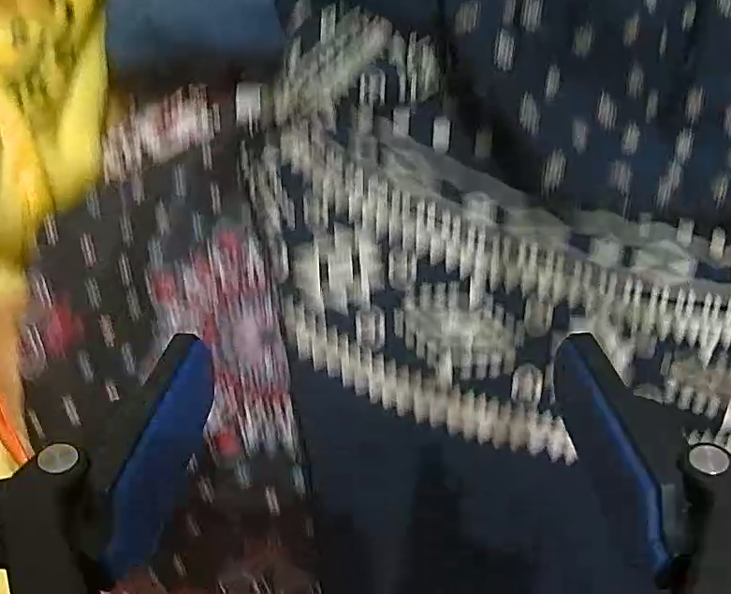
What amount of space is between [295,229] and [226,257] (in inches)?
1.24

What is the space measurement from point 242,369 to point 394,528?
0.275 feet

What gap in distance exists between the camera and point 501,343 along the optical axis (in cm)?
21.9

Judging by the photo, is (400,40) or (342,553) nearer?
(342,553)

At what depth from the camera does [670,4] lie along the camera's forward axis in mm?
231

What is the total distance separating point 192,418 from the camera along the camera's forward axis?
0.338 feet

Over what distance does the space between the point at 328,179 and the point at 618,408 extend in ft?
0.579

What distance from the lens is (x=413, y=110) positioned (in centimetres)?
25.3

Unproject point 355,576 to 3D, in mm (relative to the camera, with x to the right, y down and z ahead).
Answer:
(-5, 107, 200)

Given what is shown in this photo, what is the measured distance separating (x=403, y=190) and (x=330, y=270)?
0.150 ft

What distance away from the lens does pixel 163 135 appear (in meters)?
0.276

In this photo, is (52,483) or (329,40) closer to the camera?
(52,483)

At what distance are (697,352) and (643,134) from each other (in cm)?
9.9

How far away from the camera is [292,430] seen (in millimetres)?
220

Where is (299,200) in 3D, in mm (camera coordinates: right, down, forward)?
(-28, -40, 238)

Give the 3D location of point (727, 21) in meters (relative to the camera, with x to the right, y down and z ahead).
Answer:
(0.190, -0.135, 0.229)

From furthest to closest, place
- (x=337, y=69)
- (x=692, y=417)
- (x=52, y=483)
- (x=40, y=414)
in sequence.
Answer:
(x=337, y=69)
(x=40, y=414)
(x=692, y=417)
(x=52, y=483)

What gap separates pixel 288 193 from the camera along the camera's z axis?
23.8 cm

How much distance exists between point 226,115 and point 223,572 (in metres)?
0.219

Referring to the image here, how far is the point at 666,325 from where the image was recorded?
20.9 centimetres

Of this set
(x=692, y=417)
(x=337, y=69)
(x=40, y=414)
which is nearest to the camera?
(x=692, y=417)

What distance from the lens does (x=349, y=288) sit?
0.228 m

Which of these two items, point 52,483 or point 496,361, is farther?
point 496,361
